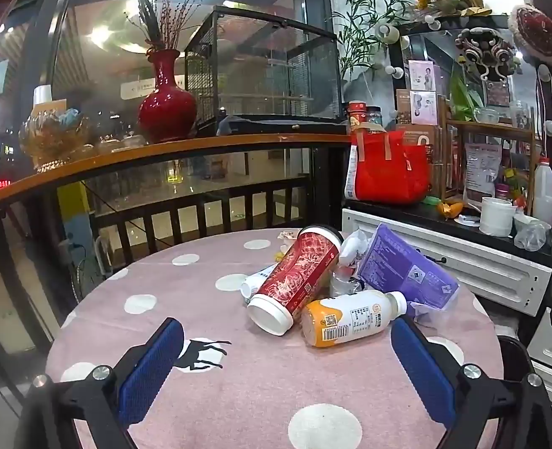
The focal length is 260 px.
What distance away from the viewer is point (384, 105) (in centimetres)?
110.0

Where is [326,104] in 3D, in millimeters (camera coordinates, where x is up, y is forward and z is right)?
(560, 1097, 225)

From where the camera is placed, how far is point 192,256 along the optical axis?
61.6cm

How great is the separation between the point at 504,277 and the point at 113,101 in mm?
1953

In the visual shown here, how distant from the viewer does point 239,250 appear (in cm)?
63.7

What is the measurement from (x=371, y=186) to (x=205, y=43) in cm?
81.7

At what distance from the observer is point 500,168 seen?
1.983 feet

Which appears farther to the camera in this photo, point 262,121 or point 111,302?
point 262,121

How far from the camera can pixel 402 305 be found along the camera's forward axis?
1.001 feet

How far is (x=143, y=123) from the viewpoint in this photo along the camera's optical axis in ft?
2.609

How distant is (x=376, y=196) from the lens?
2.799 feet

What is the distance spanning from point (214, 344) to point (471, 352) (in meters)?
0.349

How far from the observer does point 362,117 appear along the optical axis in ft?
3.256

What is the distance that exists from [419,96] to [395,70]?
233 mm

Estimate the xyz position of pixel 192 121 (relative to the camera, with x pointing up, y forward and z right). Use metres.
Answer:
(0.390, 0.884, -0.314)

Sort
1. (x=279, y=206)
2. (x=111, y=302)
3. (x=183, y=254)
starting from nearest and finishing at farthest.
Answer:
(x=111, y=302)
(x=183, y=254)
(x=279, y=206)

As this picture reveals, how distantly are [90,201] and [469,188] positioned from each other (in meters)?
1.651

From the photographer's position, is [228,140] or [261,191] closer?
[228,140]

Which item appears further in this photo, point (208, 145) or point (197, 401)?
point (208, 145)

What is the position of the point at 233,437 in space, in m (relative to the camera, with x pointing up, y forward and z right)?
(-0.197, 0.179, -0.043)

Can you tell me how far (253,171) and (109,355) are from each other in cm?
126.1

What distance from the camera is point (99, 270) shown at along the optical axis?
2.732 ft

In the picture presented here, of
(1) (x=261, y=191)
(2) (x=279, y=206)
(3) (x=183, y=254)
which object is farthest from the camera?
(2) (x=279, y=206)
